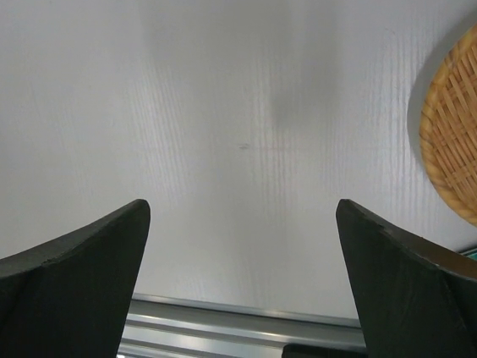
Question: The round woven wicker plate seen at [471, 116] - right of the hand or not?
Answer: Yes

Question: Moving forward 22 centimetres along where it's aimed, does the hand stay short of the round woven wicker plate?
Answer: No

